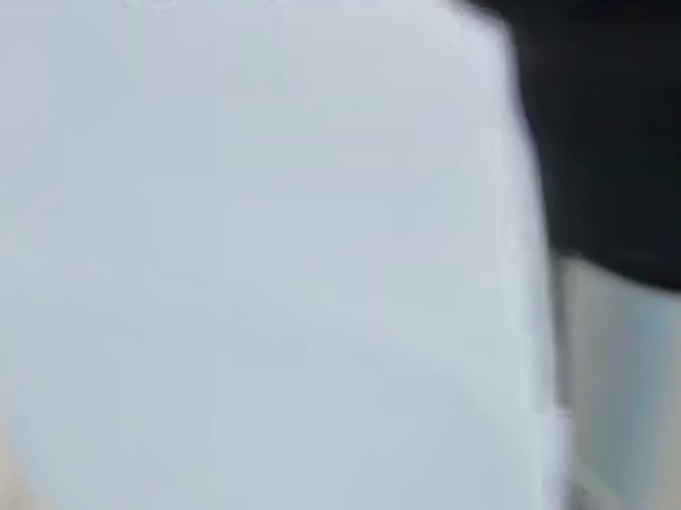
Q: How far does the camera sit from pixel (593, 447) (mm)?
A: 152 millimeters
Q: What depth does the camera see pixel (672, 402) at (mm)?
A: 127 millimeters
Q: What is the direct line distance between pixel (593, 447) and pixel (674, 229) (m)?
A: 0.071 meters
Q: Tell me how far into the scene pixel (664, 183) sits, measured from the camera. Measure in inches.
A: 3.6 inches
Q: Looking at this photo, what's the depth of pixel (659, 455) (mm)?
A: 143 millimeters
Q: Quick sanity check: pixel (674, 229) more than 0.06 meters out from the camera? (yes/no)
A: yes
